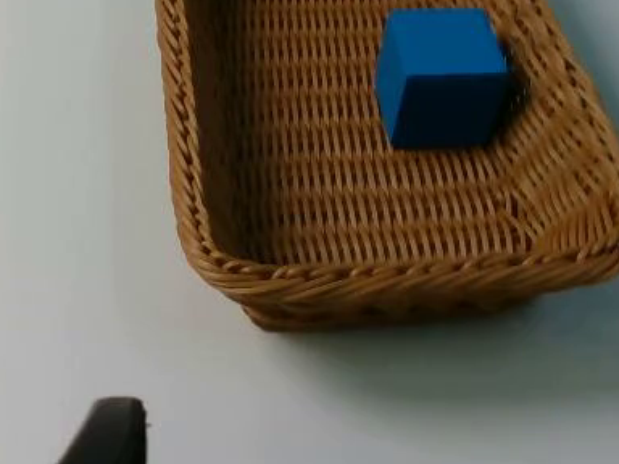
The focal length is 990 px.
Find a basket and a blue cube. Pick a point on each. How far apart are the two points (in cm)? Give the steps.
Basket: pixel (397, 284), depth ≈ 39.7 cm
Blue cube: pixel (444, 76), depth ≈ 47.9 cm
Gap in the image plane ≈ 10.0 cm
Depth gap = 47.9 - 39.7 = 8.2 cm
Total distance = √(gap in the image plane² + depth gap²) = √(10.0² + 8.2²) = 12.9 cm
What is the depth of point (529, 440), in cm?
42.4
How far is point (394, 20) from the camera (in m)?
0.507
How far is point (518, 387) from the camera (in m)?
0.441
